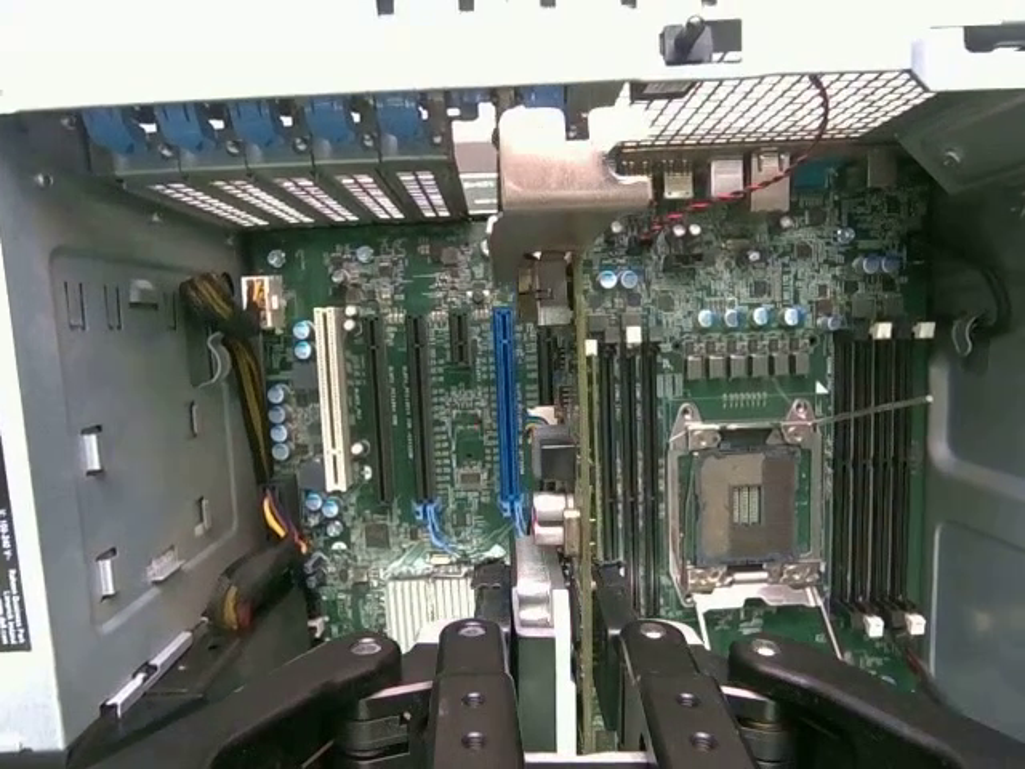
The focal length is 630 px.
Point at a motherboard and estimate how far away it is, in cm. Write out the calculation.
Location: (710, 377)
Endpoints: (268, 398), (924, 426)
Apparent span = √((924 - 268)² + (426 - 398)²) = 657 px
Real span ≈ 31.8 cm
Depth = focal length · real span / apparent span = 630 · 31.8 / 657 = 30.5 cm
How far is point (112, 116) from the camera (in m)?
0.170
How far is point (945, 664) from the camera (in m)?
0.304
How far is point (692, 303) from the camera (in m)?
0.301
